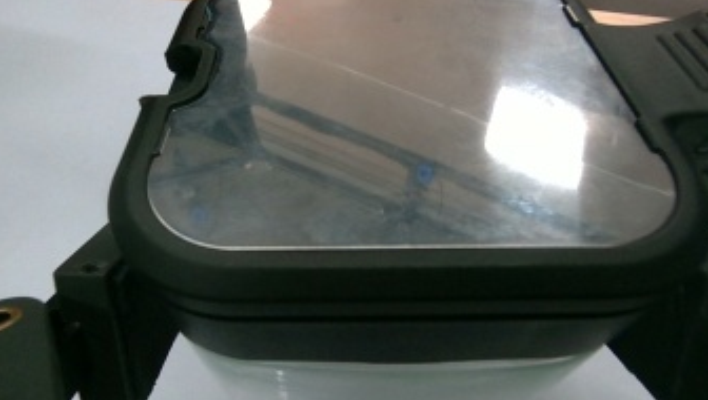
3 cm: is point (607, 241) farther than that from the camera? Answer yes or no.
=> Yes
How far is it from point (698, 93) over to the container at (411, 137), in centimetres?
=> About 4.9 cm.
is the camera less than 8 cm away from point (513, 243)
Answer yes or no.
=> Yes
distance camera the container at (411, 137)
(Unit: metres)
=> I'd say 0.074 m.
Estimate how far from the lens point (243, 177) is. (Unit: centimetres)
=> It's about 6.9 cm away.
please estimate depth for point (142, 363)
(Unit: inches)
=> Approximately 3.1 in.
